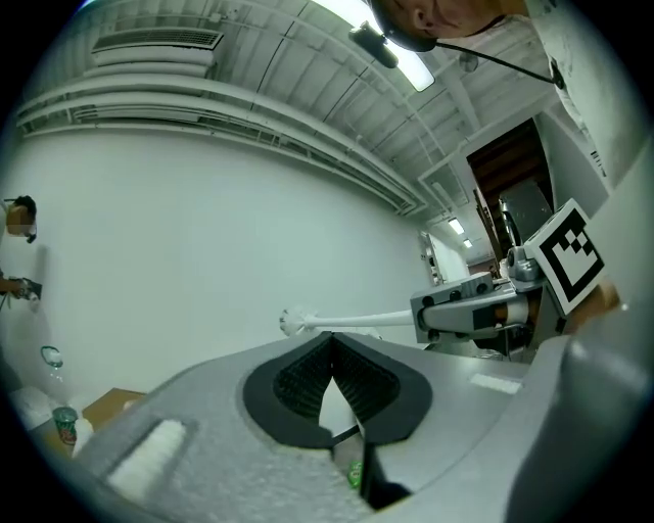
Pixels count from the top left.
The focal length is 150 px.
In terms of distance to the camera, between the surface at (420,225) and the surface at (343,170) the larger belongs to the surface at (420,225).
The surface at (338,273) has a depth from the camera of 4 ft.
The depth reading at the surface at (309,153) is 4 ft.
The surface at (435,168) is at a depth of 5 ft.
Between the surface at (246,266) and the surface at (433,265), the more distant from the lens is the surface at (433,265).
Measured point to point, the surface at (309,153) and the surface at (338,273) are 4 ft apart.
